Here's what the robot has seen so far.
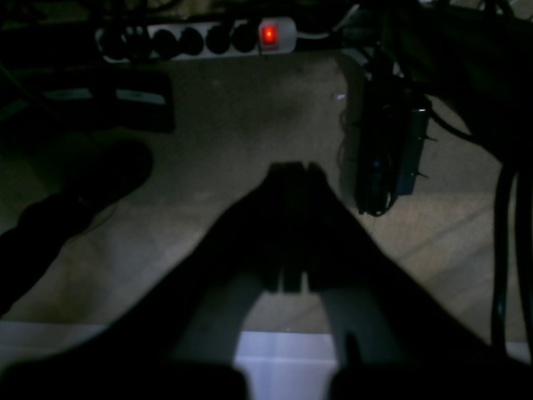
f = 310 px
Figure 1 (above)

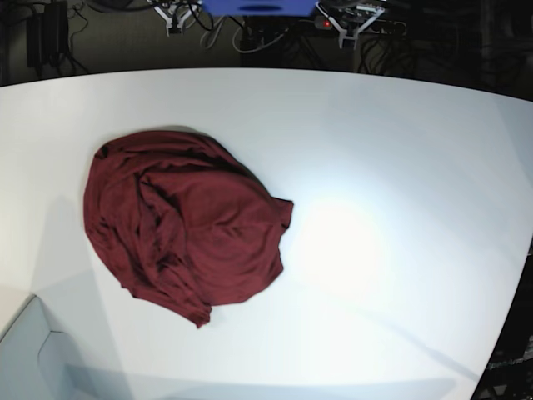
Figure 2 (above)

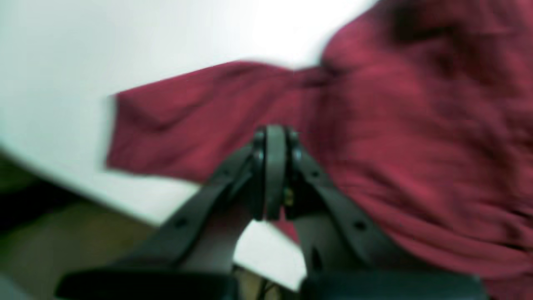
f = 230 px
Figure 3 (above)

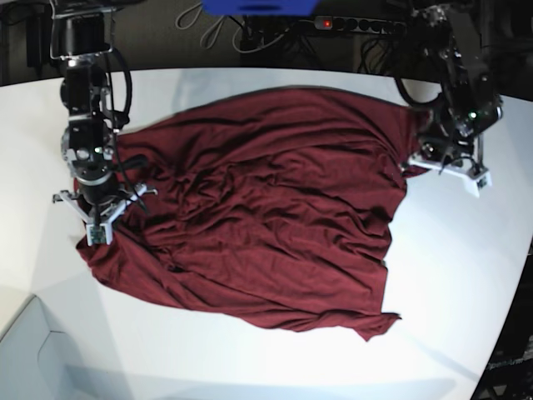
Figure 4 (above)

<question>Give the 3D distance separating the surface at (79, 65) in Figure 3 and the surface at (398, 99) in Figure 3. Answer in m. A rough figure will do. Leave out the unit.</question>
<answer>0.25</answer>
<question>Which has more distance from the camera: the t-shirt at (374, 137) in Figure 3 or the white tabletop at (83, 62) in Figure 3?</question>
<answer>t-shirt</answer>
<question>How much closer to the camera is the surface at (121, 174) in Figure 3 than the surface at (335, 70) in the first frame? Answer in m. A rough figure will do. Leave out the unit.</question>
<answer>0.40</answer>
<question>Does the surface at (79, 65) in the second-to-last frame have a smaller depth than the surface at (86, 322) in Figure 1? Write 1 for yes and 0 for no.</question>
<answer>1</answer>
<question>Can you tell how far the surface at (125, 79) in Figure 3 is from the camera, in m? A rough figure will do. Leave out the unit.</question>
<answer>0.16</answer>
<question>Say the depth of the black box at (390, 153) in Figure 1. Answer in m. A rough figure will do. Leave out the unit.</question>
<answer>0.55</answer>
